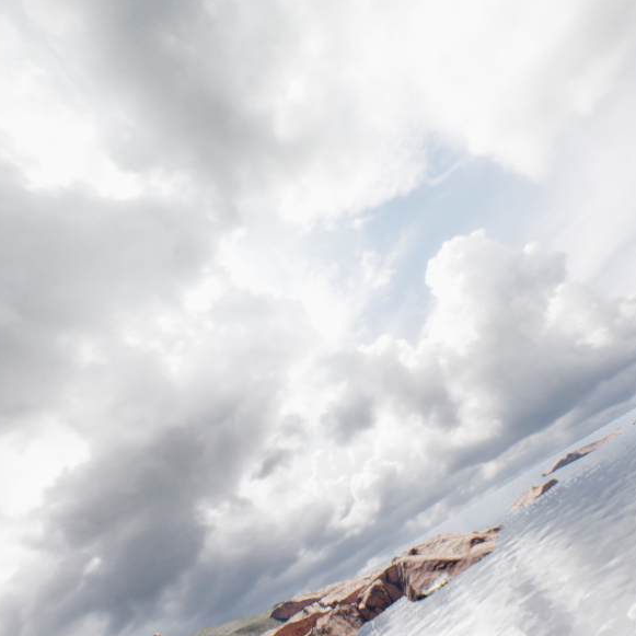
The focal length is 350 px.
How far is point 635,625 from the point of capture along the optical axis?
34024mm

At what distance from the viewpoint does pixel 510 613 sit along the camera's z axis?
178 feet

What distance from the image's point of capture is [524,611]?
5197 cm

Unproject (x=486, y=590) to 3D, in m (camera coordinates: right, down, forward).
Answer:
(36.18, 58.71, 72.61)

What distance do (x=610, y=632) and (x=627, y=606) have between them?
465 cm

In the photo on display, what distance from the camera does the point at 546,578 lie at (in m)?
59.5

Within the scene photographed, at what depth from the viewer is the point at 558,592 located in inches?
2019

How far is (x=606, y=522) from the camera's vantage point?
226 ft

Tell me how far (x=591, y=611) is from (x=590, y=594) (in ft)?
16.4

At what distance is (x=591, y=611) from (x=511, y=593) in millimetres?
25744

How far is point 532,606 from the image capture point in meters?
51.9

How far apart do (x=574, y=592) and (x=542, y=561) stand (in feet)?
83.9

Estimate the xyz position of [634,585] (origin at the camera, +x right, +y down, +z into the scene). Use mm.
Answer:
(38627, 32769, 41276)

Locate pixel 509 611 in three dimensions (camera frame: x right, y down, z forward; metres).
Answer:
(31.44, 48.31, 55.39)

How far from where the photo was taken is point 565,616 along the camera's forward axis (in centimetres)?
4359

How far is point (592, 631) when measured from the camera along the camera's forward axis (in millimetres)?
37335
